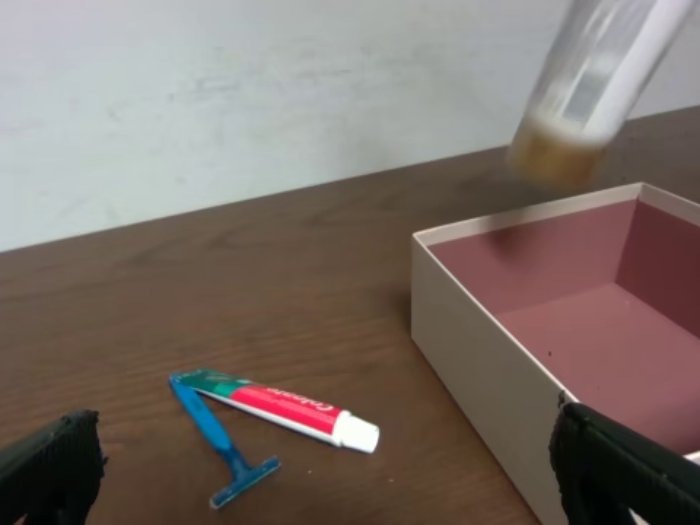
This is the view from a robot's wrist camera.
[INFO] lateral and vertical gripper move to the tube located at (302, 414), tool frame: left by 0.9 cm; down by 13.9 cm
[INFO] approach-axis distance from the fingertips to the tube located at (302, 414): 15.0 cm
